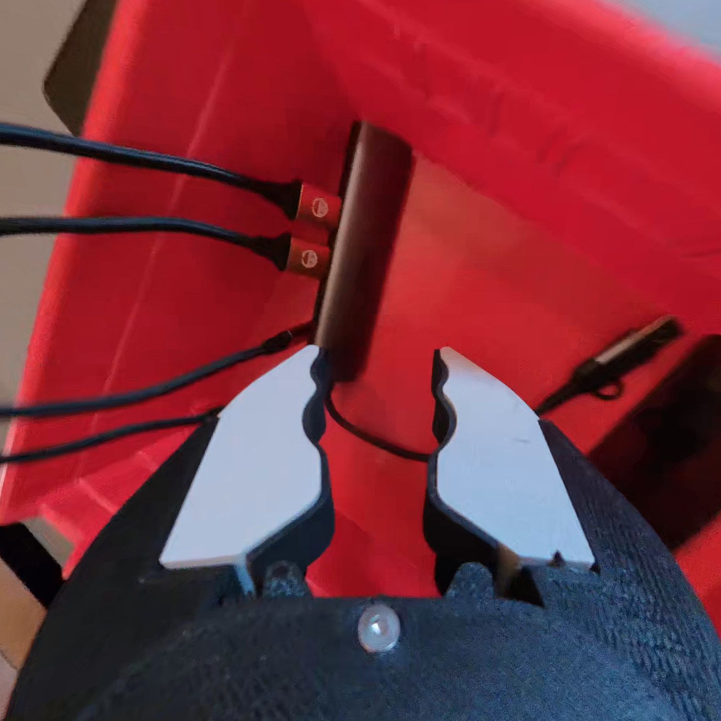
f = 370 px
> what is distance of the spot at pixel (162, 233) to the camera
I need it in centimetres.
~12.7 centimetres.
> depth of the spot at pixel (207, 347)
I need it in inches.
~7.2 inches.
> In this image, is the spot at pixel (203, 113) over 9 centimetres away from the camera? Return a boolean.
True
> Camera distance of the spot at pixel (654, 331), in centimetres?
~14.2 centimetres.
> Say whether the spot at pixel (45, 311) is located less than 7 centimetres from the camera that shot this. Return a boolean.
False
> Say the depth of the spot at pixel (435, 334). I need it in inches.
~7.1 inches.
